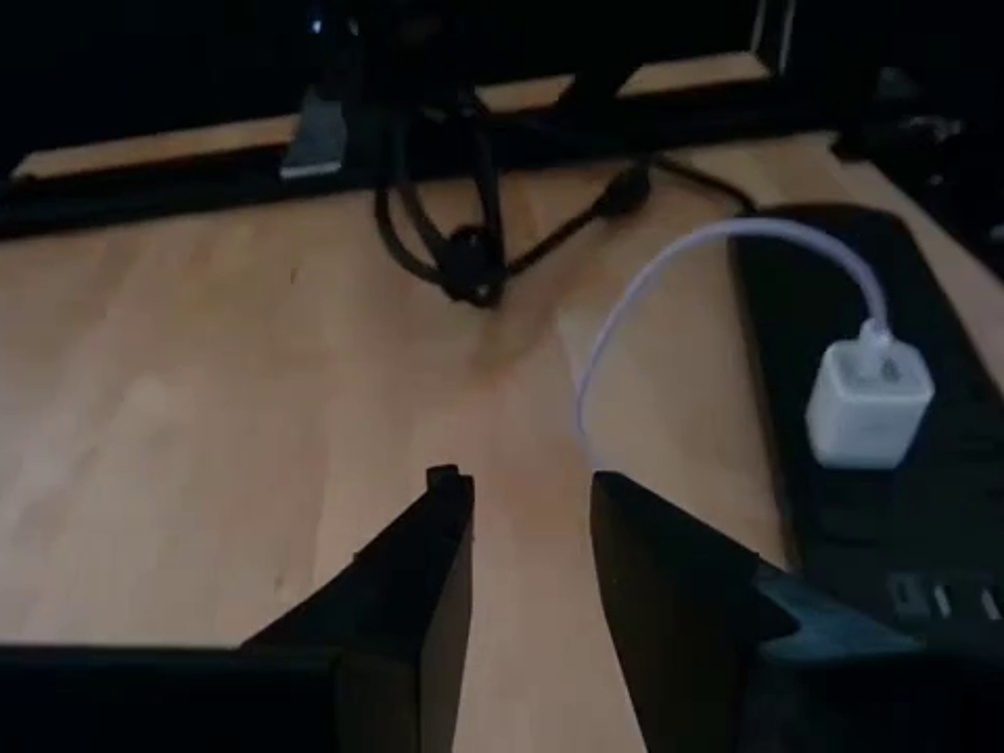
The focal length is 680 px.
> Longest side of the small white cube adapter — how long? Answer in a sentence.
The maximum extent of the small white cube adapter is roughly 5.6 cm.
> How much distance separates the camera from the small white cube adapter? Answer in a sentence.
The small white cube adapter appears at a camera distance of 26.0 cm.
